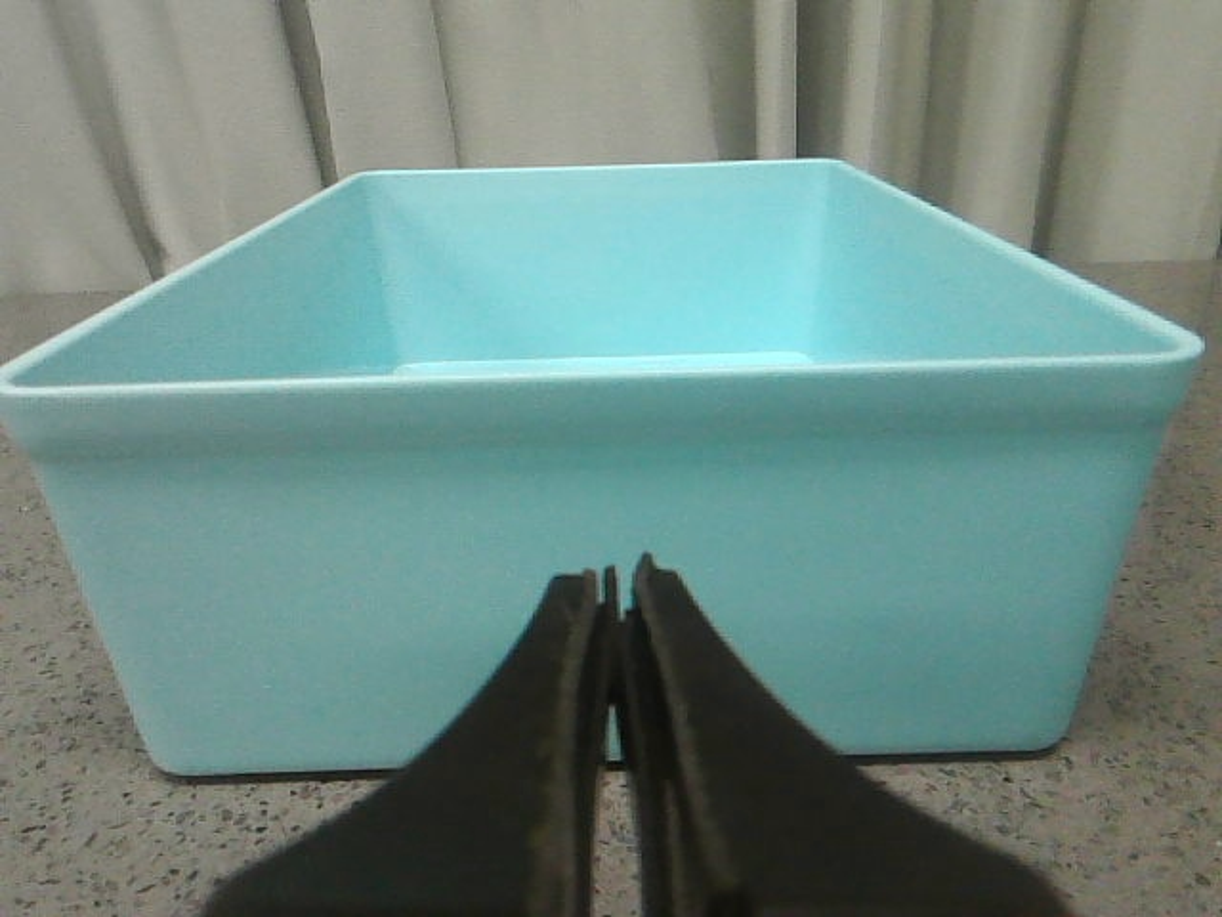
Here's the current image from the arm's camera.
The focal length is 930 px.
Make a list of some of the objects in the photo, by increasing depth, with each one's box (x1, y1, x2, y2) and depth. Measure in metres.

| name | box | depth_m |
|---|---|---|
| light blue plastic bin | [0, 160, 1201, 774] | 0.185 |
| white curtain | [0, 0, 1222, 292] | 0.647 |

